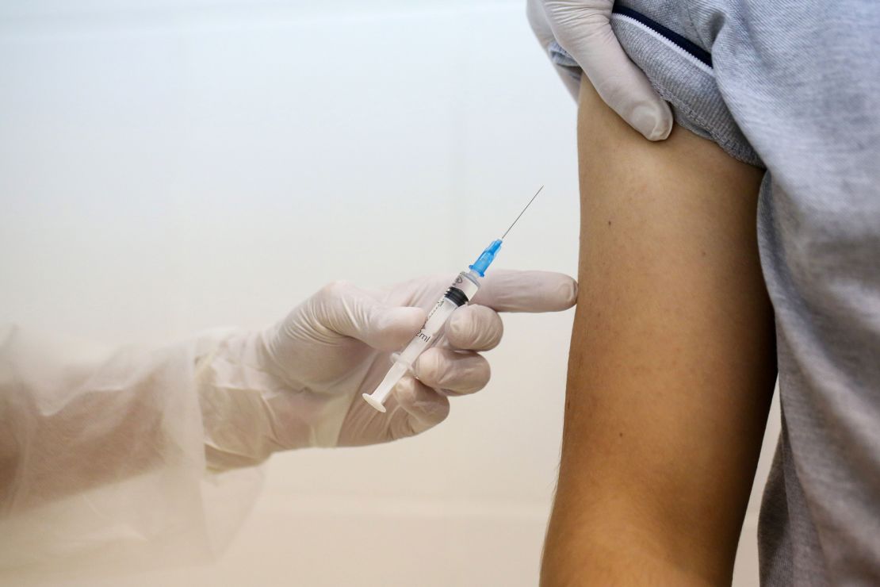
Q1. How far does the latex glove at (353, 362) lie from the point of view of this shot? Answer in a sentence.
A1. Its depth is about 0.412 meters.

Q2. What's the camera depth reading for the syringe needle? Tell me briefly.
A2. Close to 0.471 meters.

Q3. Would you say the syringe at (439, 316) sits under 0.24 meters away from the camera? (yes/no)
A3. No.

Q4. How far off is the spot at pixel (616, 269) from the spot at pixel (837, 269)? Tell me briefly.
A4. Close to 0.067 meters.

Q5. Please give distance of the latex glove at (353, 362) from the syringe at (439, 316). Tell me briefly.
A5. 0.080 meters

